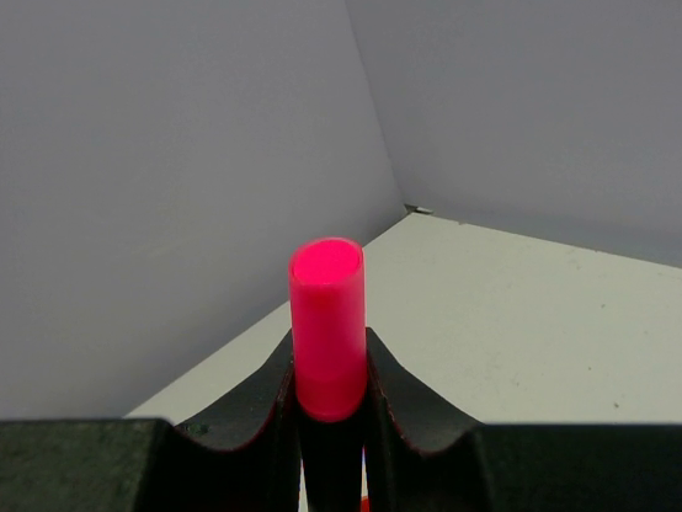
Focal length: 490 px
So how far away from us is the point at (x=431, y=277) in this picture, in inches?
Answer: 21.3 in.
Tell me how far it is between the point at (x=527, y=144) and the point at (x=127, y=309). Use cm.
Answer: 47.5 cm.
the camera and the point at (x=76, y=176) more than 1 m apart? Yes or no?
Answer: No.
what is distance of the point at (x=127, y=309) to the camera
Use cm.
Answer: 54.0 cm.
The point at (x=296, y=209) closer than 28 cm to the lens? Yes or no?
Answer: No.
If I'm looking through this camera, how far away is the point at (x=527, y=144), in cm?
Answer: 52.0 cm.
